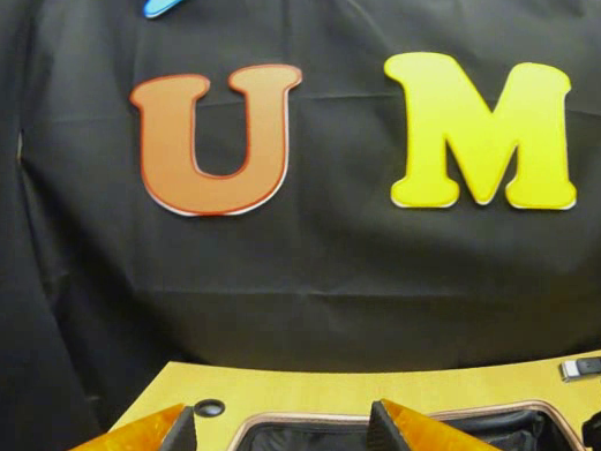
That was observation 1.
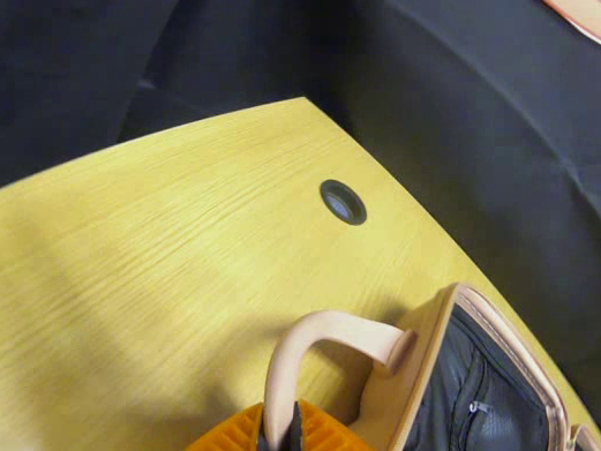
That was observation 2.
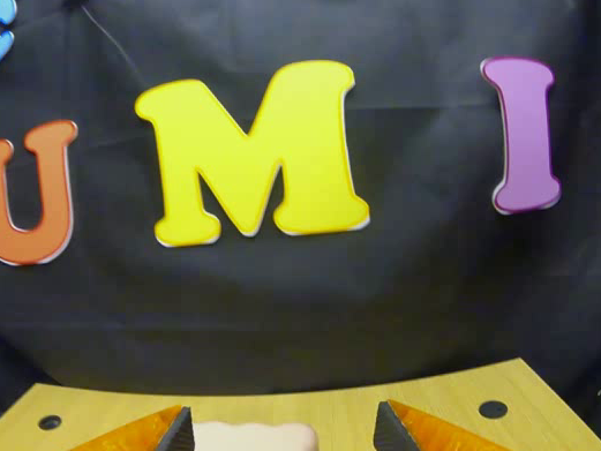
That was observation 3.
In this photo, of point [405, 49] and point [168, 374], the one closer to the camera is point [405, 49].
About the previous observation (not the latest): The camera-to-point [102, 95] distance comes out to 45.9 cm.
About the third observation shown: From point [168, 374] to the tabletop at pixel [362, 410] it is 37.1 cm.
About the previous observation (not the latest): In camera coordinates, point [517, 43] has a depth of 32.7 cm.
